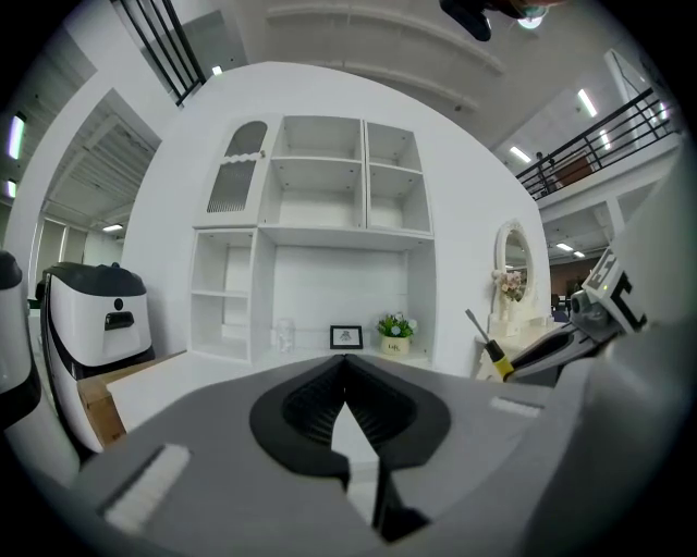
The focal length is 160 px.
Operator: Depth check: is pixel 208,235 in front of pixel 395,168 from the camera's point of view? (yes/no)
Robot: yes
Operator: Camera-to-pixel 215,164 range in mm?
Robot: 530mm
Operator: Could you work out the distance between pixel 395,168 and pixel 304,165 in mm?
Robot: 402mm
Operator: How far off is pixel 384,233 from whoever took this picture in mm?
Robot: 593mm
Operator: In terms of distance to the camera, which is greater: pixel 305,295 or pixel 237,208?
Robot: pixel 305,295
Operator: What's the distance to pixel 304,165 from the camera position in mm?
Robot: 631mm
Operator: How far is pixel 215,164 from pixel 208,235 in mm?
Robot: 331mm
